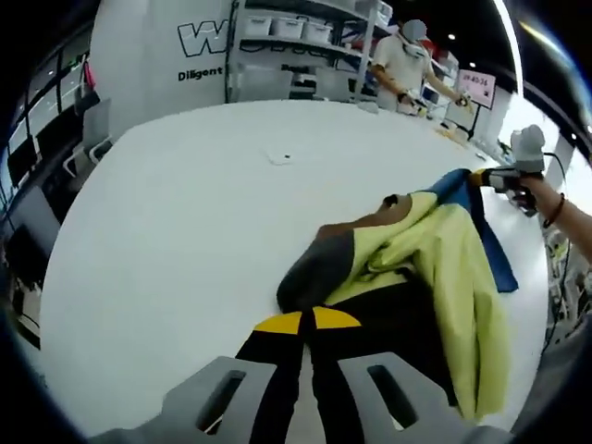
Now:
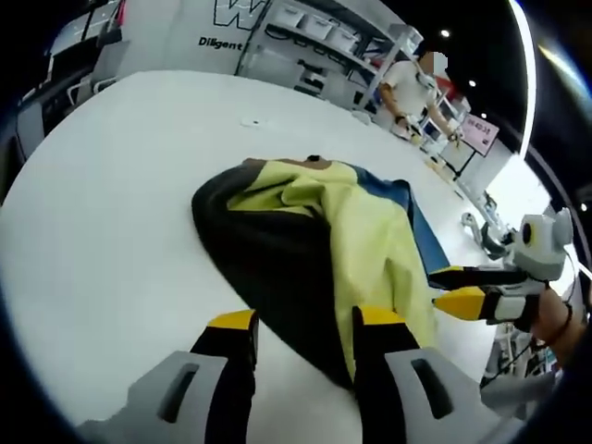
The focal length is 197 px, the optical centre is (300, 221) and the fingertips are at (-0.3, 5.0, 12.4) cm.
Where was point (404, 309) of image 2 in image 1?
[484, 336]
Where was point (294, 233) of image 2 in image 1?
[396, 309]
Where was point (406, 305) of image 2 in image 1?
[486, 332]
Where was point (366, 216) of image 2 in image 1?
[452, 252]
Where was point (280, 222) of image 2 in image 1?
[380, 301]
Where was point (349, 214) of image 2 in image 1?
[443, 262]
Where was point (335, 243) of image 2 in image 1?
[438, 303]
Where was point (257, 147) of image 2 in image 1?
[297, 184]
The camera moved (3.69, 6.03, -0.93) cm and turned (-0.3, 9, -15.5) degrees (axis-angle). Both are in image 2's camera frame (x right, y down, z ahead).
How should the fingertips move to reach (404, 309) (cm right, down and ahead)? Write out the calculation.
In image 1: (484, 336)
Lens distortion: too large to triangulate
Depth by eye ≈ 13.6 cm
Right of the camera ≈ 8.7 cm
Down from the camera ≈ 7.3 cm
From the fingertips = (right, down, depth) - fingertips = (8.7, 7.3, 13.6) - (-0.3, 5.0, 12.4) = (9.0, 2.3, 1.2) cm
Between the fingers? no
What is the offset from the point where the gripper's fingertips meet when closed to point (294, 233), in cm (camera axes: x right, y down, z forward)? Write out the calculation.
In image 1: (396, 309)
Lens distortion: too large to triangulate
Depth by eye ≈ 14.7 cm
Right of the camera = (x - centre x) × depth / focal length = (294 - 300) × 14.7 / 197 = -0.4 cm
Down from the camera = (y - centre y) × depth / focal length = (233 - 221) × 14.7 / 197 = 0.9 cm
From the fingertips = (right, down, depth) - fingertips = (-0.4, 0.9, 14.7) - (-0.3, 5.0, 12.4) = (-0.1, -4.1, 2.3) cm
Between the fingers? no
